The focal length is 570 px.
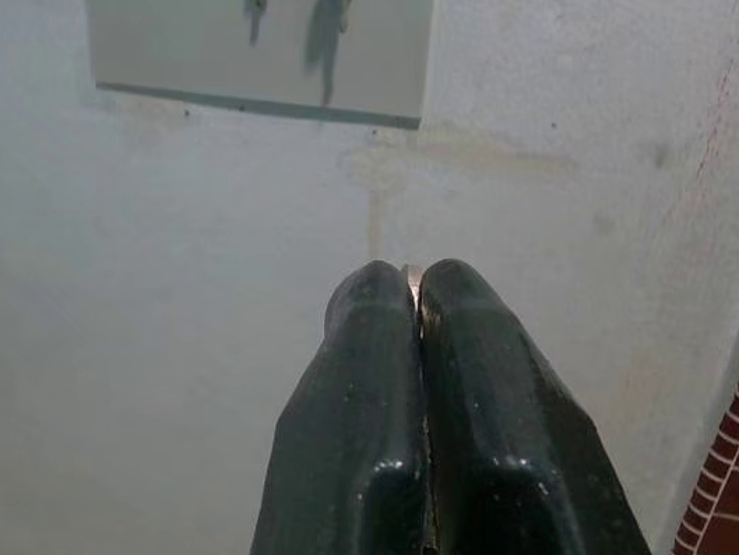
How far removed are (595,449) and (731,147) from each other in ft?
1.201

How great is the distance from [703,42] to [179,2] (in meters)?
0.350

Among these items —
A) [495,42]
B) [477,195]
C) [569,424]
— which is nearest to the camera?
[569,424]

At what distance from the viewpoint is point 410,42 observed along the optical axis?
1.226 feet

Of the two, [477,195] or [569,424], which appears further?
[477,195]

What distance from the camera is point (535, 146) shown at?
386mm

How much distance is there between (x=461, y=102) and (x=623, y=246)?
0.500ft

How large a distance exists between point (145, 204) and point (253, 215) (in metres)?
0.109

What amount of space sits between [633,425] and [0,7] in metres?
0.621

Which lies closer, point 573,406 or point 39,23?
point 573,406

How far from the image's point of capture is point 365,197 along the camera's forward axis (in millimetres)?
440

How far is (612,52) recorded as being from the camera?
1.139 ft

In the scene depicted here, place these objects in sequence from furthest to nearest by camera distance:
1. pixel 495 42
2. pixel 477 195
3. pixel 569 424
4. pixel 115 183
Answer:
pixel 115 183 > pixel 477 195 > pixel 495 42 > pixel 569 424

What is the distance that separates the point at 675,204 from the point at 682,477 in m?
0.234

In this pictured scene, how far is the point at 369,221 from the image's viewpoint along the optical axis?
45.0 centimetres

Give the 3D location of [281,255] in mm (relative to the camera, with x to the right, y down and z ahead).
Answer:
(-76, -20, 492)

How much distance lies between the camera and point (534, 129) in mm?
382

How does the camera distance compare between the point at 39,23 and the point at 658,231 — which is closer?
the point at 658,231

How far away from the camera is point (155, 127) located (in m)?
0.468

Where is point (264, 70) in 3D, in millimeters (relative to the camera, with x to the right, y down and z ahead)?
(-77, -153, 412)

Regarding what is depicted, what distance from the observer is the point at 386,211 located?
1.446 ft

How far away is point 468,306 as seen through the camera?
7.6cm

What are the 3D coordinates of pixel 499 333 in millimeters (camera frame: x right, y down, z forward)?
(16, 7, 71)
